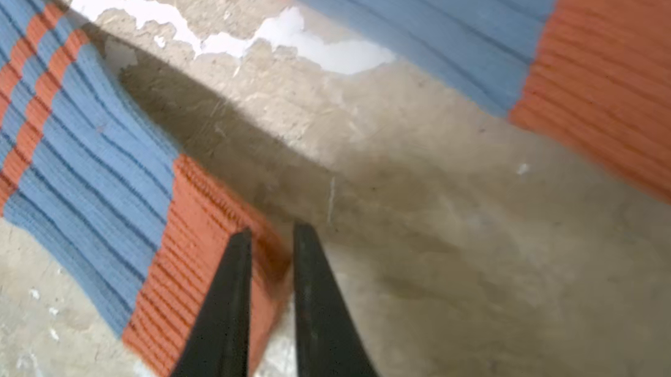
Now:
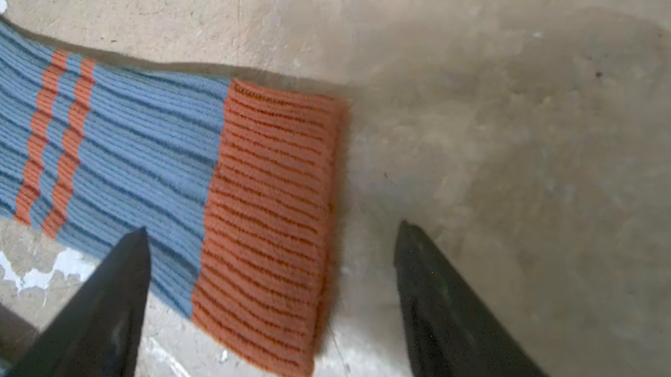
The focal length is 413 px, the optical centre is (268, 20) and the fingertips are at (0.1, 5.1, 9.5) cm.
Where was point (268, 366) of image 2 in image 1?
[653, 183]
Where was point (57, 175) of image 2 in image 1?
out of view
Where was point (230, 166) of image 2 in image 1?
out of view
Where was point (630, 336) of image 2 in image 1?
out of view
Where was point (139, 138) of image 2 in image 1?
out of view
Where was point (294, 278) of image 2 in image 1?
out of view
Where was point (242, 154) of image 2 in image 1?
out of view
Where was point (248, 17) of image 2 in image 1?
out of view
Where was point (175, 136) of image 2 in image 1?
out of view
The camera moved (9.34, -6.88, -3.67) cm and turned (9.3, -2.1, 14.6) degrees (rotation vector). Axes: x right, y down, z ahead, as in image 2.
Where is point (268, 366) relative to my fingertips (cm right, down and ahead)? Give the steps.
Match in image 1: (653, 183)
Lens distortion: small
Without the rotation = (653, 183) rotated by (-9.3, 2.1, -14.6) degrees = (749, 155)
Disparity in x = 749 − 268 = 481 px
Pixels from centre = 749 − 268 = 481 px
Depth = (focal length × move right − pixels from centre × move ahead) / disparity = (413 × 9.34 − 481 × (-3.67)) / 481 = (3857.42 − (-1765.27)) / 481 = 5622.69 / 481 = 11.7 cm
Right of the camera ≈ 0.0 cm
Down from the camera ≈ 9.2 cm
Offset = (right, down, depth) − fingertips = (0.0, 9.2, 11.7) − (0.1, 5.1, 9.5) = (-0.1, 4.1, 2.2) cm
Between the fingers? no
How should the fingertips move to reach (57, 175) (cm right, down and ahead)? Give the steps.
Match in image 1: out of view, so can't triangulate
Estimated depth ≈ 16.7 cm
Right of the camera ≈ -8.5 cm
Down from the camera ≈ 5.9 cm
Offset = (right, down, depth) − fingertips = (-8.5, 5.9, 16.7) − (0.1, 5.1, 9.5) = (-8.6, 0.8, 7.2) cm
Between the fingers? no
